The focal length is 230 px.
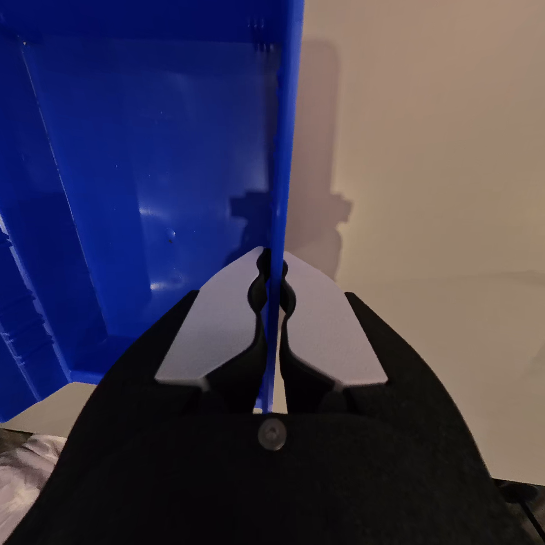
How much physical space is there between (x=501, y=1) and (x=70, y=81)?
27.6cm

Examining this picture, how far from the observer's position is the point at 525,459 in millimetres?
288

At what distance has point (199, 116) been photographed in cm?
16.8

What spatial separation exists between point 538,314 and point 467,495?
0.838 ft

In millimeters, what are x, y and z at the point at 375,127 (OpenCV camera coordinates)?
(72, -101, 161)

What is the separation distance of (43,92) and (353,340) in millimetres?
265

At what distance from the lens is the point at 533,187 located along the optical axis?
164 millimetres

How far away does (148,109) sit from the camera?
0.557ft

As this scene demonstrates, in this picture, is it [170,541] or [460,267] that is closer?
[170,541]

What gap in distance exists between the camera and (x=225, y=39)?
0.145 metres

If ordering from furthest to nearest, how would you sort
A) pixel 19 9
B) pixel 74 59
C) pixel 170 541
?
1. pixel 74 59
2. pixel 19 9
3. pixel 170 541

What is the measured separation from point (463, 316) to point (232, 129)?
0.254 m

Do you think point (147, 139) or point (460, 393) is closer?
point (147, 139)

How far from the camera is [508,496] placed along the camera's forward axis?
1418 millimetres

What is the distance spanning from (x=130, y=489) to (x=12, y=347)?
227mm

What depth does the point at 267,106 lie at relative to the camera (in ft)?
0.524

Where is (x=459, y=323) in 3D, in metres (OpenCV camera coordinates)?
(0.175, 0.047, 0.216)

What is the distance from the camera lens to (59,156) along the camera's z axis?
0.191 metres

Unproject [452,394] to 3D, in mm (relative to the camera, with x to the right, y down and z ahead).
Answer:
(196, 132, 253)

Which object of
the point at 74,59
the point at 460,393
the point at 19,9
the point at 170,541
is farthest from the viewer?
the point at 460,393

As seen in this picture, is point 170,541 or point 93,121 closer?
point 170,541

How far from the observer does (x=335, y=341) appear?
0.074 m

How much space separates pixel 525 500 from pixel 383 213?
2.366 meters
